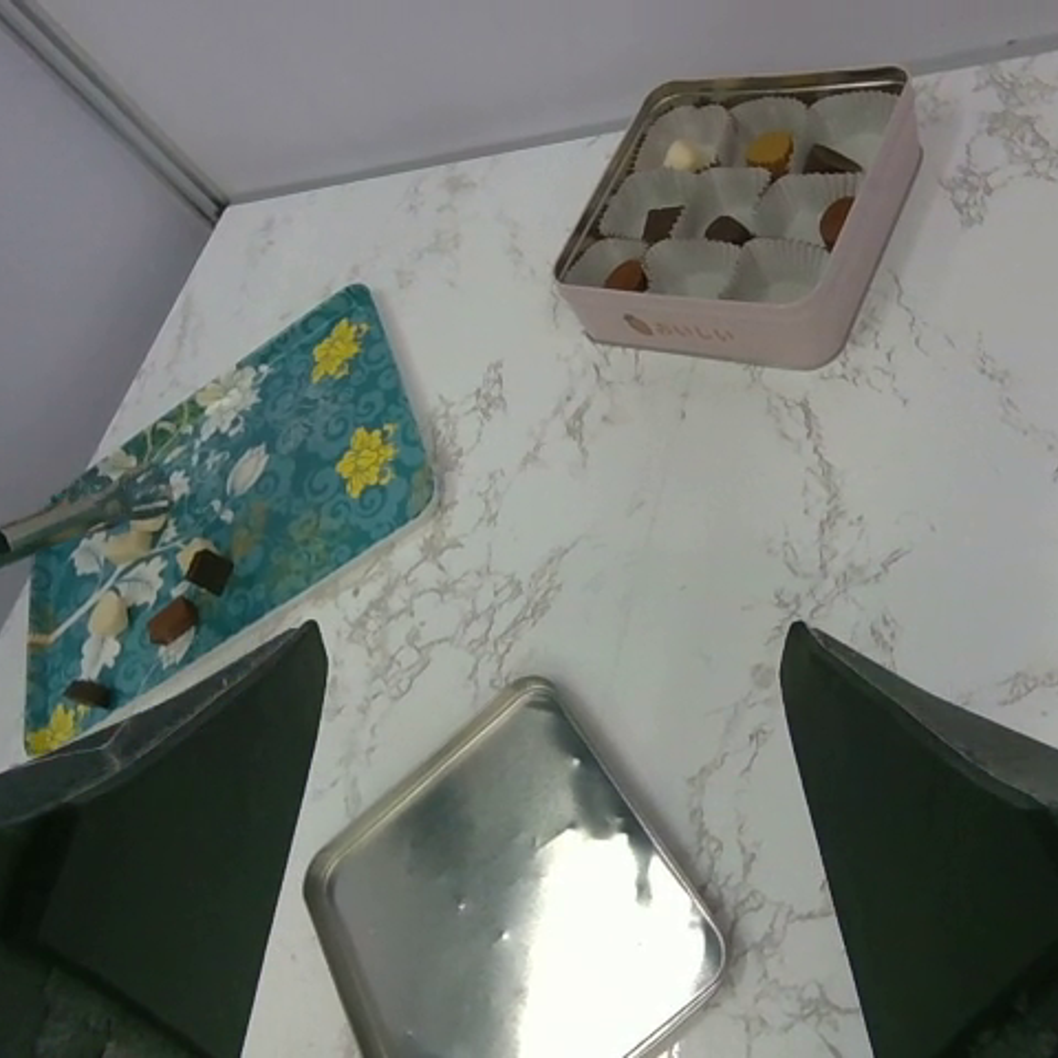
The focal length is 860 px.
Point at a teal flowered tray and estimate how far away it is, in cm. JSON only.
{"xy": [292, 461], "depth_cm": 66.4}
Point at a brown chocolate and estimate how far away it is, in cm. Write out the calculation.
Position in the image: (175, 618)
Endpoints: (150, 639), (193, 605)
Apparent span = √((193 - 150)² + (639 - 605)²) = 55 px
Real span ≈ 4.0 cm
Depth = focal length × real span / apparent span = 860 × 4.0 / 55 = 62.5 cm
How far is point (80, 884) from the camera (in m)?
0.075
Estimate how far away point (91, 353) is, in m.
0.865
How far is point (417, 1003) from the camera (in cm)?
43.1
